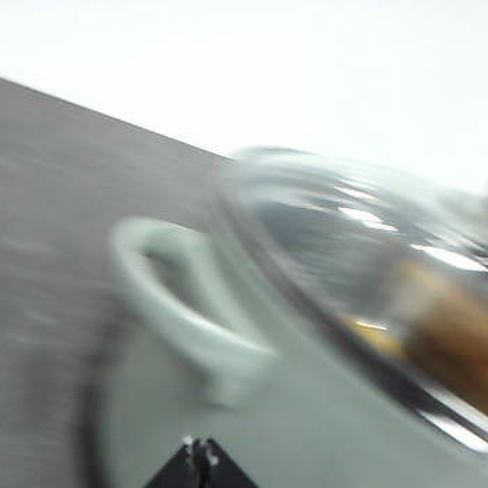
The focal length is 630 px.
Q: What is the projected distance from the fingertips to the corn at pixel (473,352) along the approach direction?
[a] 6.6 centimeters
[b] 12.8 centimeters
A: b
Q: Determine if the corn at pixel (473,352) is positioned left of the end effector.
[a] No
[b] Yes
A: a
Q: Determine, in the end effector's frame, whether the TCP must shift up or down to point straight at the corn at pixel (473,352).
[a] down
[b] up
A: a
